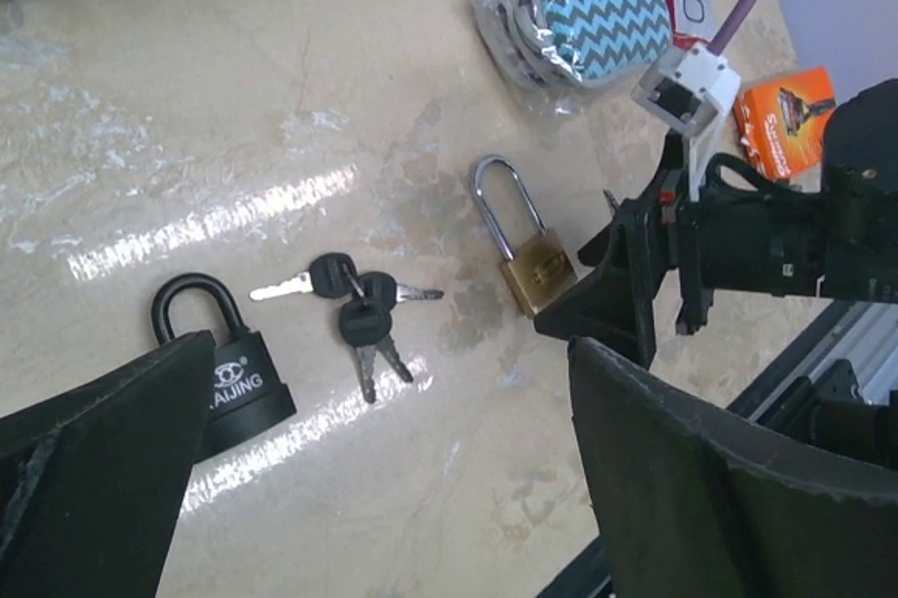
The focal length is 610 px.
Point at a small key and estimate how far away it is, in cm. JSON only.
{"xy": [365, 319], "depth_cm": 35.2}
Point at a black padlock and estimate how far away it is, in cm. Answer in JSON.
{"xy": [250, 399], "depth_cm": 29.9}
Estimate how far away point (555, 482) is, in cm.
42.8
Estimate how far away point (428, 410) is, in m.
0.382
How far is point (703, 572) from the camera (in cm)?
7.6
